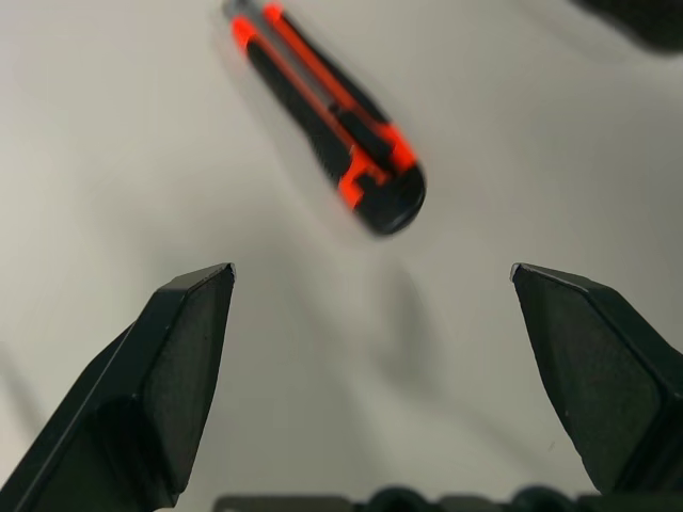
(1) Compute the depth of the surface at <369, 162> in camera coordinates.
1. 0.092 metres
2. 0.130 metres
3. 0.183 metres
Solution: 3
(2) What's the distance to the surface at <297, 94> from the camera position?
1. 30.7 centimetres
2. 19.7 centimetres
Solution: 2
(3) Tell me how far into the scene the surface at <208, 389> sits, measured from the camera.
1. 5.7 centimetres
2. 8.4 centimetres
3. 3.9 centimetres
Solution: 2
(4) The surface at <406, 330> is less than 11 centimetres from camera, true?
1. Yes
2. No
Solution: 2
